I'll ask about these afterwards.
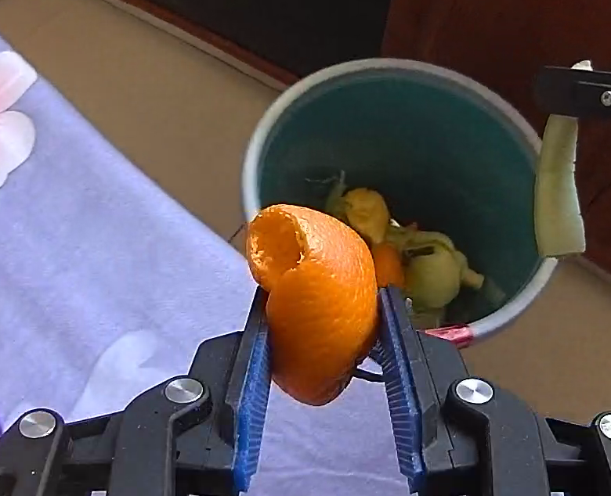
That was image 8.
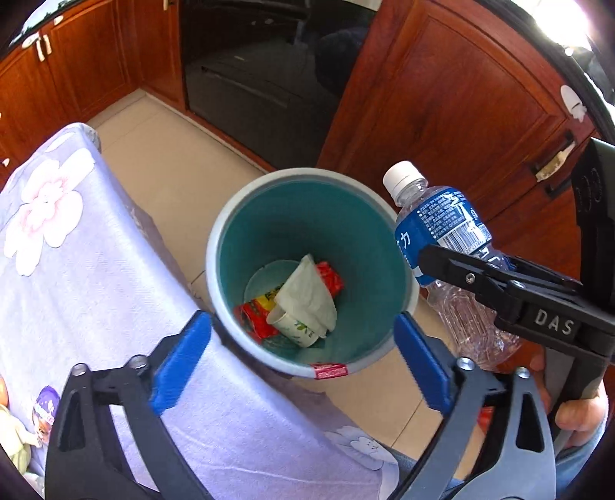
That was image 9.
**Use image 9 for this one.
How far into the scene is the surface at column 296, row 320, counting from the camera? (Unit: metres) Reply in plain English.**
The distance between the lens and the surface at column 296, row 320 is 0.349 m.

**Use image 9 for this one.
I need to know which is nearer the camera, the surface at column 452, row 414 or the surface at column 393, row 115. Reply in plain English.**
From the camera's viewpoint, the closer of the surface at column 452, row 414 and the surface at column 393, row 115 is the surface at column 452, row 414.

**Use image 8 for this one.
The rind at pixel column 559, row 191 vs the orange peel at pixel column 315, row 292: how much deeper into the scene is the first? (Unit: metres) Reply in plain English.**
Compared with the orange peel at pixel column 315, row 292, the rind at pixel column 559, row 191 is farther from the lens by 0.077 m.

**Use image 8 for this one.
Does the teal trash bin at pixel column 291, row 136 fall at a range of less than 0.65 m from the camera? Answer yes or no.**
yes

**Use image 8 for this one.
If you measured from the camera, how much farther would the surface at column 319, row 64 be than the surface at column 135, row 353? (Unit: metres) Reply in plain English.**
Seen from the camera, the surface at column 319, row 64 lies further off than the surface at column 135, row 353 by about 0.519 m.

